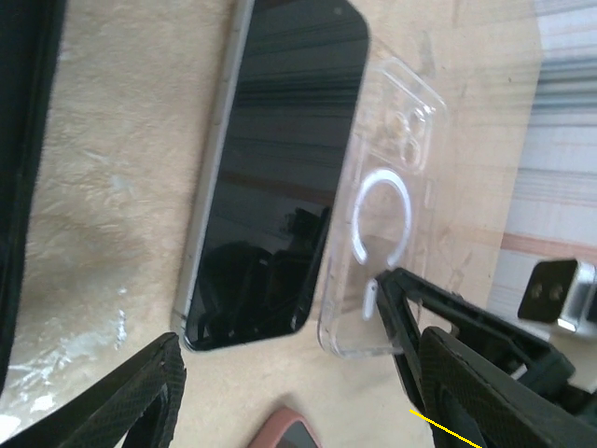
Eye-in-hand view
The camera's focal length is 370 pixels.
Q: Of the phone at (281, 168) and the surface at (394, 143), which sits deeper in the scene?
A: the surface at (394, 143)
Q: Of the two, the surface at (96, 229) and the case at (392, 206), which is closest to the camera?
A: the surface at (96, 229)
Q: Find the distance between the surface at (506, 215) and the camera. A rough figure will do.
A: approximately 0.52 m
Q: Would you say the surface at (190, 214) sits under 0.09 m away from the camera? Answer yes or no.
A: no
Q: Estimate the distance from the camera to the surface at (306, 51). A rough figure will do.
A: approximately 0.14 m
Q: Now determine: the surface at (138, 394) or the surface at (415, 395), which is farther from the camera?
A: the surface at (415, 395)
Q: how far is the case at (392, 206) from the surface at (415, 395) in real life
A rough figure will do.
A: approximately 0.11 m
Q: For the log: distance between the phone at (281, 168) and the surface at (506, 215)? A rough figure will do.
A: approximately 0.49 m
